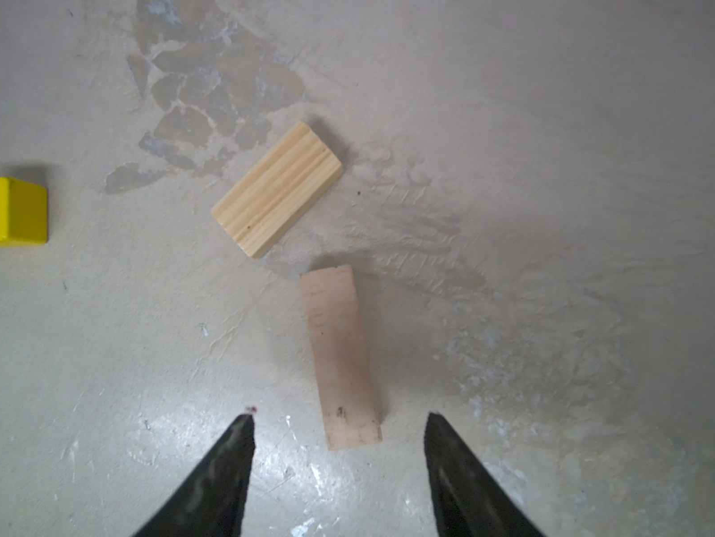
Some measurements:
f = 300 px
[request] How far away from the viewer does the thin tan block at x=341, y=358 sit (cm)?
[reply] The camera is 13.6 cm from the thin tan block at x=341, y=358.
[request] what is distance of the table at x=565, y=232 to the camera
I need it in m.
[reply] About 0.154 m from the camera.
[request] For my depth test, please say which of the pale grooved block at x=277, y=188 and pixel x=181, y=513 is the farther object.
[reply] The more distant is the pale grooved block at x=277, y=188.
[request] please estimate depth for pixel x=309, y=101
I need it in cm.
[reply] It's roughly 15.5 cm from the lens.
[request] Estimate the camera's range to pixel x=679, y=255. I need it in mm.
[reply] Around 154 mm.
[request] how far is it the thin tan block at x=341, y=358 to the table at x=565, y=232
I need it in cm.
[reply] About 12.3 cm apart.
